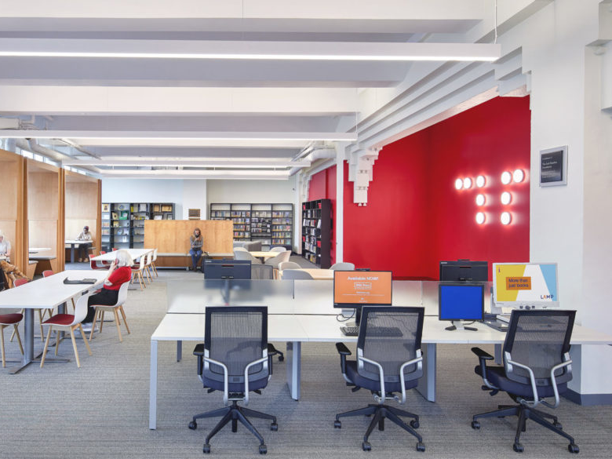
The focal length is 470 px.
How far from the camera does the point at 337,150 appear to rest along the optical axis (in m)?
11.6

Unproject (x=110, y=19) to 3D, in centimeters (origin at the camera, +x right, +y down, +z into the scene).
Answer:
(-198, -213, 454)

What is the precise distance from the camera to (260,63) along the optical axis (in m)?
6.17

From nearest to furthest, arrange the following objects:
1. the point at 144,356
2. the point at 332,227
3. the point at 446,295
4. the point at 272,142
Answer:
the point at 446,295
the point at 144,356
the point at 272,142
the point at 332,227

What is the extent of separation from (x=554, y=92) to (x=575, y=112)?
356mm

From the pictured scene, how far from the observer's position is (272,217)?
21.1 metres

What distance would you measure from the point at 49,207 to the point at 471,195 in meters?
10.6

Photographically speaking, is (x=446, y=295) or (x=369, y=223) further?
(x=369, y=223)

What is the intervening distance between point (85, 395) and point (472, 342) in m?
3.45

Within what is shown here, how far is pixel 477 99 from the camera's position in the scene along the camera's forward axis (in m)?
6.25

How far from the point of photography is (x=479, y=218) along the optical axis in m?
9.31

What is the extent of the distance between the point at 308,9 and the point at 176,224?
405 inches

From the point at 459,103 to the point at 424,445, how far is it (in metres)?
4.48

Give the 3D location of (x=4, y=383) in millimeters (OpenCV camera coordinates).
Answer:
(-3009, 1536, 4372)

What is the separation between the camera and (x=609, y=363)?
4447 millimetres

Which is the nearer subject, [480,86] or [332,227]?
[480,86]

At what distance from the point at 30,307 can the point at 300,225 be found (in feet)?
50.3

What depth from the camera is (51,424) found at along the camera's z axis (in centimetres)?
355

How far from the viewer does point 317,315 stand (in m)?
5.00

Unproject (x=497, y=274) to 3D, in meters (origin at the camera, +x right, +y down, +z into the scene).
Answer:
(1.72, 0.41, 4.48)

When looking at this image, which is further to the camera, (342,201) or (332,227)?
(332,227)

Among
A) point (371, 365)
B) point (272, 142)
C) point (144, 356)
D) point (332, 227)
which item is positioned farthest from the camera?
point (332, 227)

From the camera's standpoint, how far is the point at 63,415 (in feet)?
12.2
